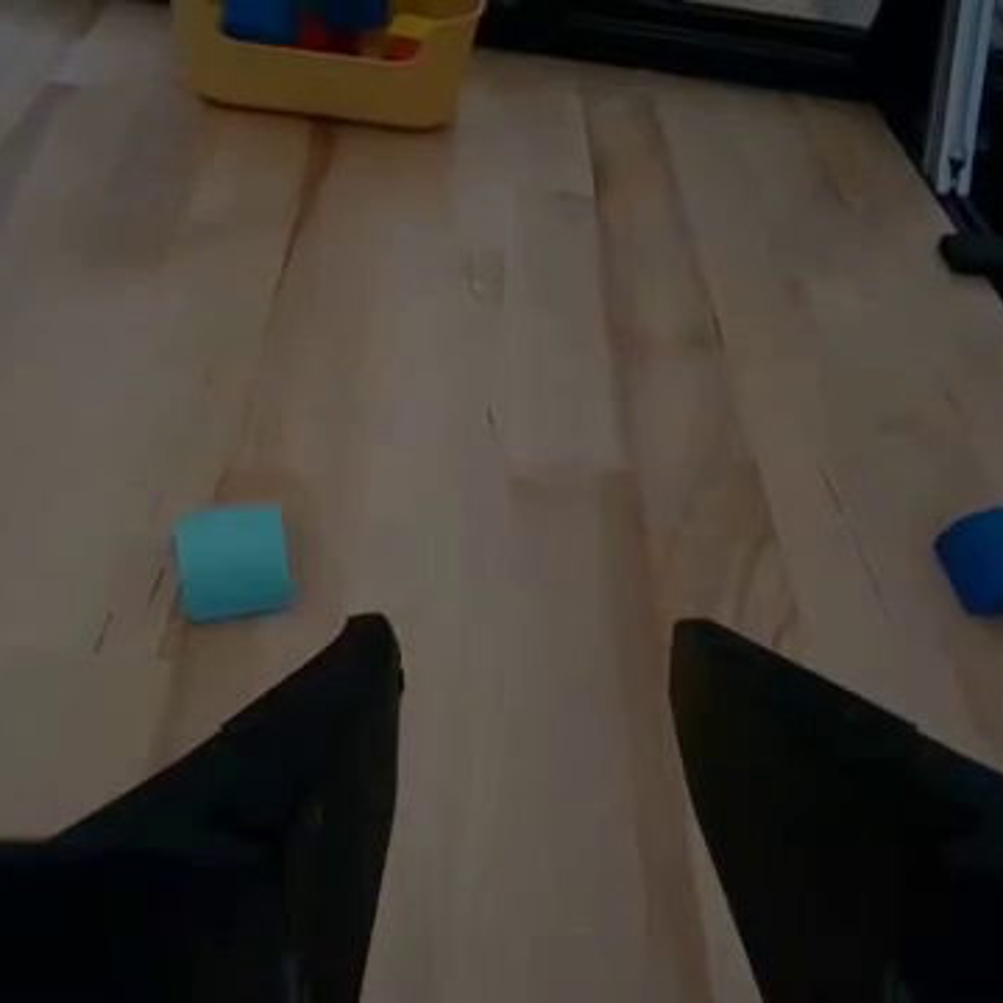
Input: How wide is the light blue block where the fingers would close on it?
Output: 3.0 centimetres.
